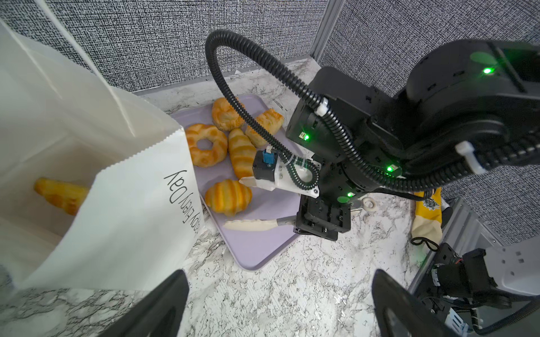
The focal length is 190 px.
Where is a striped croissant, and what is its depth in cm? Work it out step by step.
Location: (242, 151)
Edge pixels: (229, 155), (256, 149)
Size in the image = sqrt((256 - 229)^2 + (155 - 149)^2) = 28 px
Actual size: about 6.2 cm
Depth = focal length * actual size / size in the image = 190 * 6.2 / 28 = 42.1 cm
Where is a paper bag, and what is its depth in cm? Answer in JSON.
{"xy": [76, 135], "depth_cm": 25.5}
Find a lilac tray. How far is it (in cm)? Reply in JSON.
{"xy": [254, 247], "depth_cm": 36.9}
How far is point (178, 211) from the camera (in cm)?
21.0
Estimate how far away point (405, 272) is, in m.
0.438
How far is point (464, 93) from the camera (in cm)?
11.9
